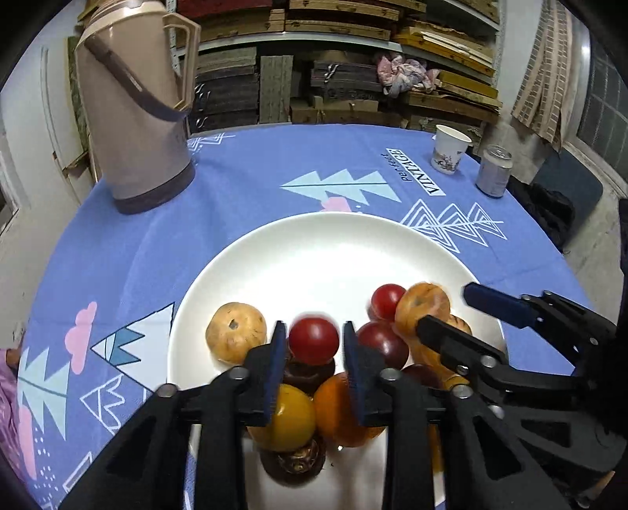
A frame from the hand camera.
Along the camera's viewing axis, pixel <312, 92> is 107.0 centimeters out.
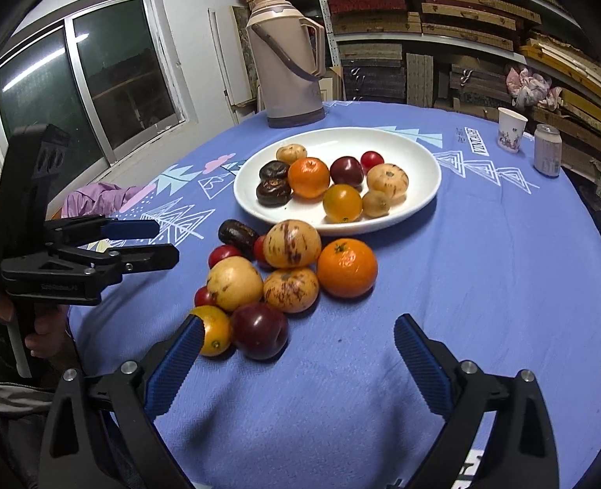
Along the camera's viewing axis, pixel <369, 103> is 60.7 centimeters out.
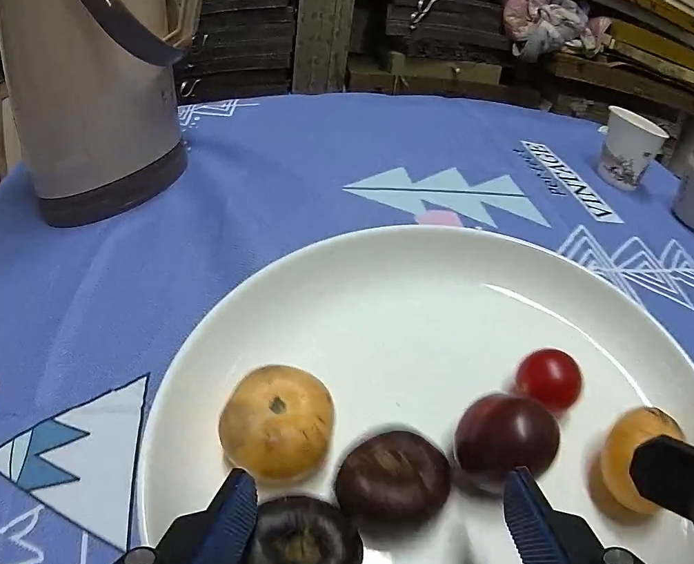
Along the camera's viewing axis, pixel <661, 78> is 105.3 centimeters out.
